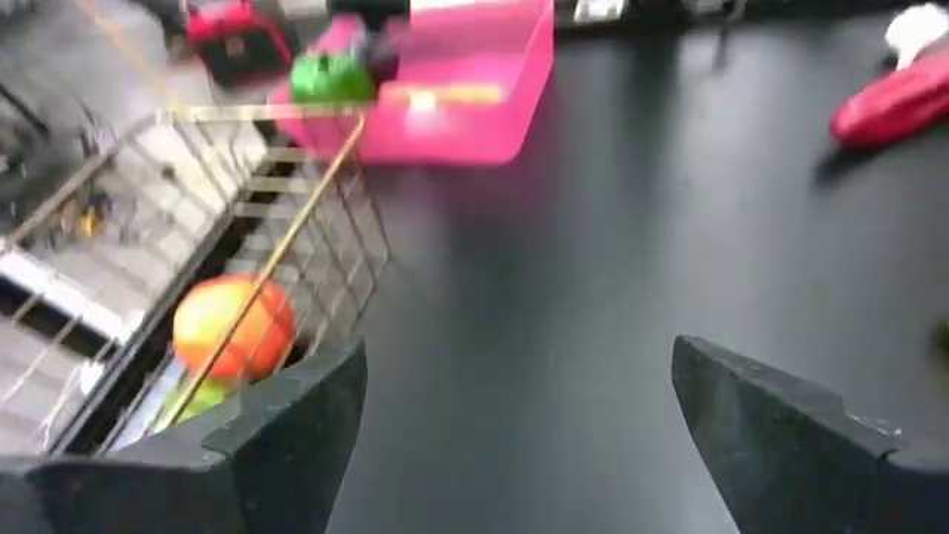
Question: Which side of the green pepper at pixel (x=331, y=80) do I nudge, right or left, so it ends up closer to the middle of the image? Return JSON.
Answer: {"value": "left"}

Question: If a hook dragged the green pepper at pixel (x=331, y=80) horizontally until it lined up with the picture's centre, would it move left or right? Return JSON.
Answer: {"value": "right"}

